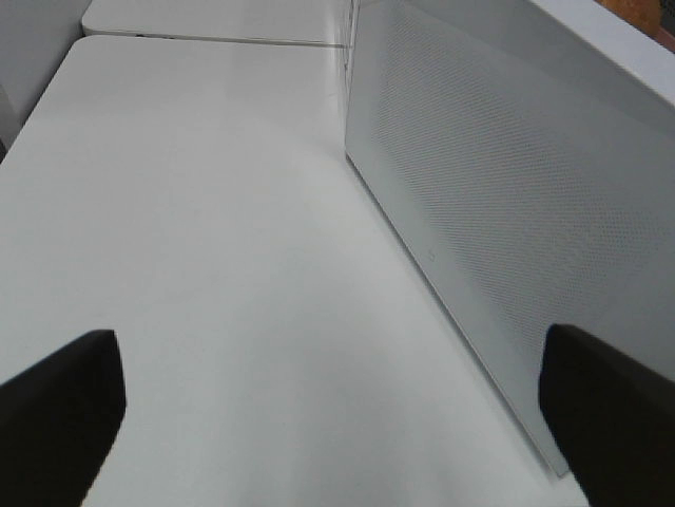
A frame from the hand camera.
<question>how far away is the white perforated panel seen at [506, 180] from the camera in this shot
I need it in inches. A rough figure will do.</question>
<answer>It's about 12 in away.</answer>
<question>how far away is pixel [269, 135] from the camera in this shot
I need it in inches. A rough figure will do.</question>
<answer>21 in.</answer>
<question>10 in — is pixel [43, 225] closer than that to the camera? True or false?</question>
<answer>False.</answer>
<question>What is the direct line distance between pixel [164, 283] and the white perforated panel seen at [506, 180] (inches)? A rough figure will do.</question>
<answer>Just about 11 in.</answer>
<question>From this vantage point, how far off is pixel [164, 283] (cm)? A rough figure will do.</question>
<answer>The camera is 41 cm from pixel [164, 283].</answer>
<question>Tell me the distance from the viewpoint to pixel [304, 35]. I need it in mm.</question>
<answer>Its depth is about 681 mm.</answer>
